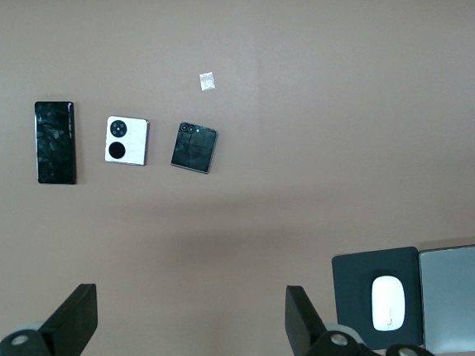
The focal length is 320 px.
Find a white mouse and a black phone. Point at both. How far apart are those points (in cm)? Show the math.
White mouse: at (387, 288), depth: about 60.6 cm
Black phone: at (55, 116), depth: about 59.9 cm
Offset across the image: about 70.9 cm
Depth offset = 60.6 - 59.9 = 0.7 cm
Distance = sqrt(offset across the image^2 + depth offset^2) = sqrt(70.9^2 + 0.7^2) = 70.9 cm
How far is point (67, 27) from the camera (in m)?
0.584
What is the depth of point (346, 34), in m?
0.562
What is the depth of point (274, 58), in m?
0.573
